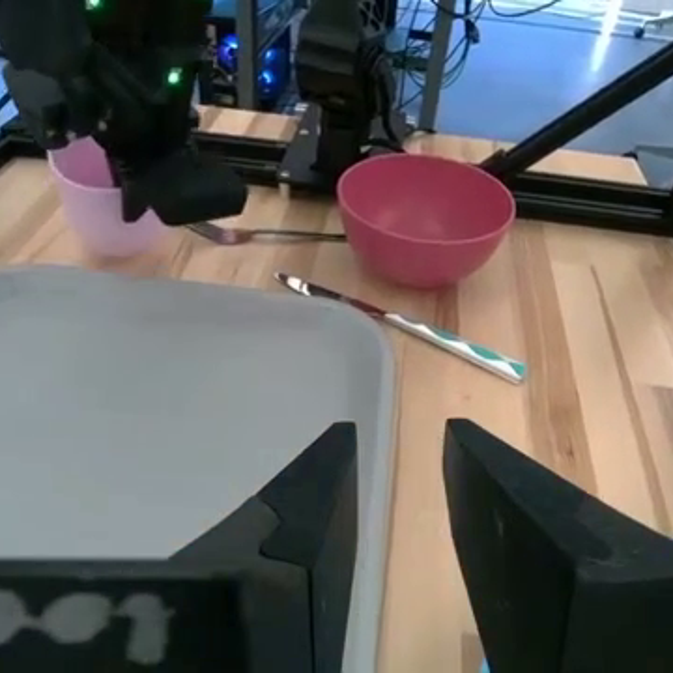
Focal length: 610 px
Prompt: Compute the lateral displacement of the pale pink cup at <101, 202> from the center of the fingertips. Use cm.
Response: My estimate is 20.7 cm left.

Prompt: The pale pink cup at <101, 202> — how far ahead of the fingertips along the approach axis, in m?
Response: 0.382 m ahead.

